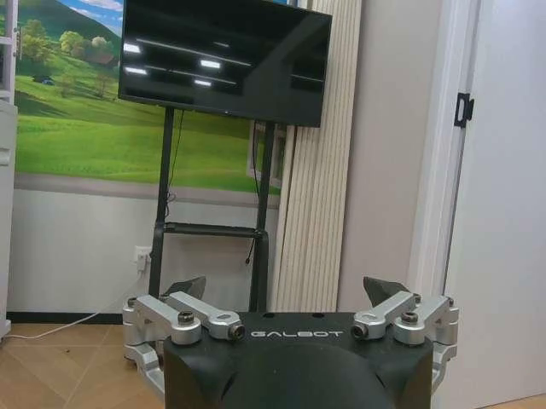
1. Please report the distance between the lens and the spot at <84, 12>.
approx. 5.3 feet
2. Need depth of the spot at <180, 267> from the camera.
approx. 6.0 feet
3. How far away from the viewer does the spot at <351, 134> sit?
approx. 6.0 feet
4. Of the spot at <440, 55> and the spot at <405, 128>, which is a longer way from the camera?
the spot at <405, 128>
